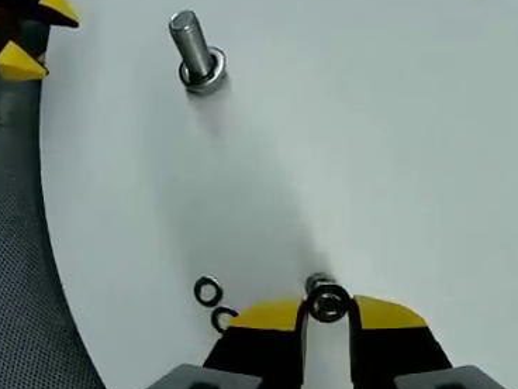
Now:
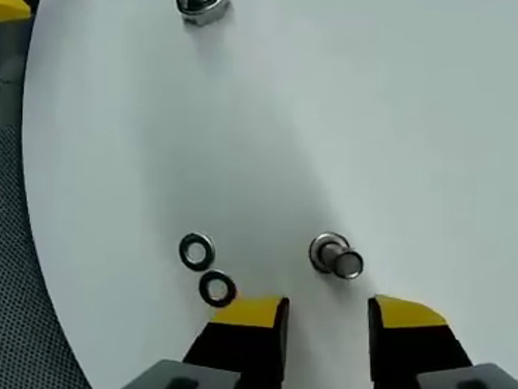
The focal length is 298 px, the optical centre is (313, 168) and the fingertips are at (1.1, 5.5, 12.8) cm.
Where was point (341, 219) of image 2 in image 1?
[328, 256]
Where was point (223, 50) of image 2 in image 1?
[223, 118]
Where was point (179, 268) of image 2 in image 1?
[193, 304]
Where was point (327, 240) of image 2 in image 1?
[317, 278]
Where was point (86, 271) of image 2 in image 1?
[111, 305]
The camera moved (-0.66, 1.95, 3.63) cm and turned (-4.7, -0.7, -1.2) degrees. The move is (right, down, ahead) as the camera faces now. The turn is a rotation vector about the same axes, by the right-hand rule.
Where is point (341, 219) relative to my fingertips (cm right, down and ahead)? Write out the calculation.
In image 1: (328, 256)
Lens distortion: too large to triangulate
Depth: about 14.8 cm
Right of the camera = (x - centre x) * depth / focal length = (341 - 313) * 14.8 / 298 = 1.4 cm
Down from the camera = (y - centre y) * depth / focal length = (219 - 168) * 14.8 / 298 = 2.5 cm
From the fingertips = (right, down, depth) - fingertips = (1.4, 2.5, 14.8) - (1.1, 5.5, 12.8) = (0.3, -3.0, 2.0) cm
Between the fingers? no
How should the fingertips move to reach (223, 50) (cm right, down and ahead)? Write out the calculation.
In image 1: (223, 118)
Lens distortion: too large to triangulate
Depth: about 16.8 cm
Right of the camera: about -5.6 cm
Down from the camera: about -7.3 cm
From the fingertips = (right, down, depth) - fingertips = (-5.6, -7.3, 16.8) - (1.1, 5.5, 12.8) = (-6.7, -12.8, 4.0) cm
Between the fingers? no
